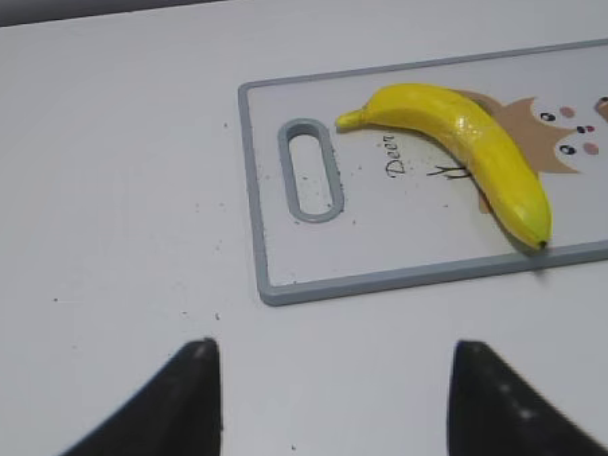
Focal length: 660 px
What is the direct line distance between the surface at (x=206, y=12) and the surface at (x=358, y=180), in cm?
28.3 cm
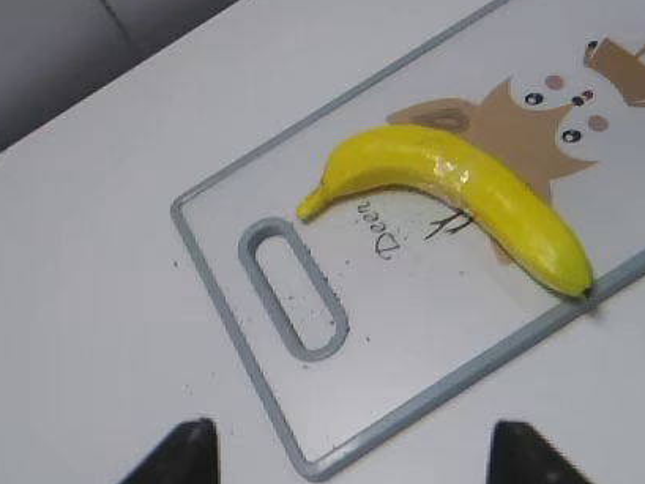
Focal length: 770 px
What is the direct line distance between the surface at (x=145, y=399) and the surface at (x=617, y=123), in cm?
33.9 cm
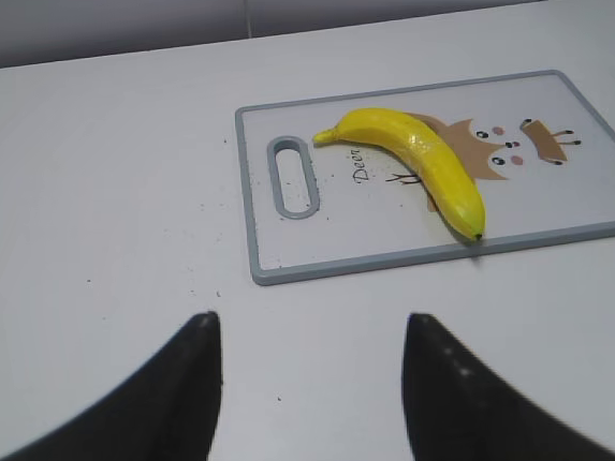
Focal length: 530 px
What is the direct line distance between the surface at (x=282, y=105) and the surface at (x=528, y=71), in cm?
28.6 cm
